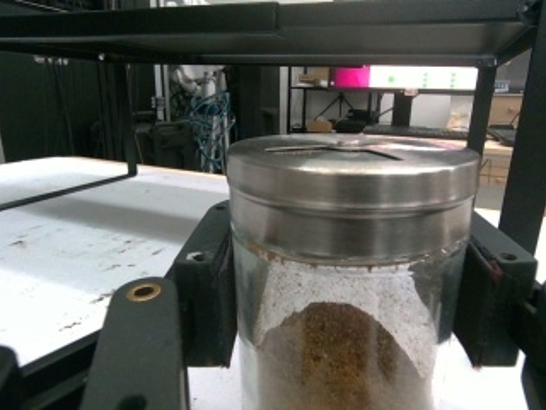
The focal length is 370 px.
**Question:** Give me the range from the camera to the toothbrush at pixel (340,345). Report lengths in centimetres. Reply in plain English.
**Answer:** I can't tell, because I don't see any toothbrush.

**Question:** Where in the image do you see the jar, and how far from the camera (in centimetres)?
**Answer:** (350,214), 5.2 cm

